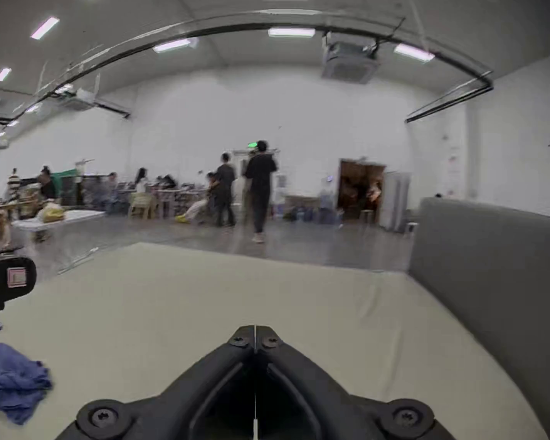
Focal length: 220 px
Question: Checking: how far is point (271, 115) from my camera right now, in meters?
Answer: 6.81 m

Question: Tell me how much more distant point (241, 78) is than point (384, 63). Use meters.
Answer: 1.30 m

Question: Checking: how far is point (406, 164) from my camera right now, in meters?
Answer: 6.60 m

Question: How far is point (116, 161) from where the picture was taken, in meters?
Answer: 7.37 m

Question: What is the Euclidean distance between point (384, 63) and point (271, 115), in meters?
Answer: 4.27 m

